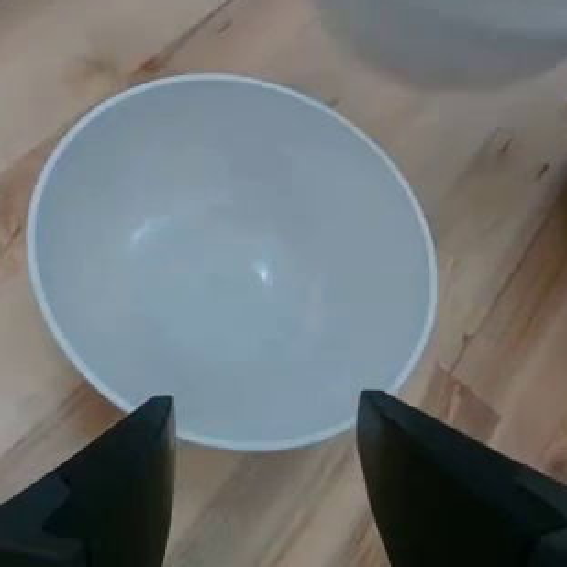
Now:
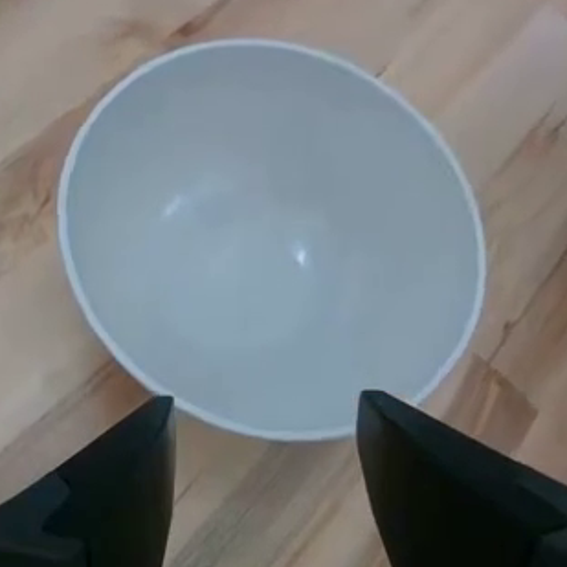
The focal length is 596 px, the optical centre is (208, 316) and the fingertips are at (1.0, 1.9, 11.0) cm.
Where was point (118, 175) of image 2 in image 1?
[85, 204]
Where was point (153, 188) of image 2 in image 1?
[120, 213]
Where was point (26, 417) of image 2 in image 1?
[1, 443]
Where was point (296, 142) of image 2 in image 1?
[254, 167]
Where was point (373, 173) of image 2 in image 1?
[328, 195]
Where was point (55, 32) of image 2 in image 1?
[23, 70]
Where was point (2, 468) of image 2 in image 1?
out of view
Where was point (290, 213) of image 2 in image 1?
[251, 233]
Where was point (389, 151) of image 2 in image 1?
[342, 175]
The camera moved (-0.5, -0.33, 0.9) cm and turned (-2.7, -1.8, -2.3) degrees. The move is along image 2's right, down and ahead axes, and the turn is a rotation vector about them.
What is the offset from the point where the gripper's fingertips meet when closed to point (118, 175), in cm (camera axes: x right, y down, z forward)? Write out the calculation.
Match in image 1: (85, 204)
Lens distortion: small, but the parallax is too slight for a reliable depth
Estimated depth ~ 22.8 cm
Right of the camera = (x - centre x) * depth / focal length = (118 - 208) * 22.8 / 596 = -3.4 cm
Down from the camera = (y - centre y) * depth / focal length = (175 - 316) * 22.8 / 596 = -5.4 cm
From the fingertips = (right, down, depth) - fingertips = (-3.4, -5.4, 22.8) - (1.0, 1.9, 11.0) = (-4.4, -7.3, 11.8) cm
Between the fingers? no
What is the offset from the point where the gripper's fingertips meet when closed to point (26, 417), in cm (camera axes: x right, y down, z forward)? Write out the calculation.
Match in image 1: (1, 443)
Lens distortion: small
Without the rotation = (1, 443) rotated by (2.7, 1.8, 2.3) degrees = (19, 405)
Disparity in y = 405 - 417 = -12 px
Pixels from centre = 405 - 316 = 89 px
Depth = (focal length * move down - pixels from centre * move ahead) / disparity = (596 * (-0.33) - 89 * 0.9) / (-12) = (-196.68 - 80.1) / (-12) = -276.78 / (-12) = 23.1 cm
Right of the camera = (x - centre x) * depth / focal length = (26 - 208) * 23.1 / 596 = -7.1 cm
Down from the camera = (y - centre y) * depth / focal length = (417 - 316) * 23.1 / 596 = 3.9 cm
From the fingertips = (right, down, depth) - fingertips = (-7.1, 3.9, 23.1) - (1.0, 1.9, 11.0) = (-8.1, 2.0, 12.1) cm
Between the fingers? no
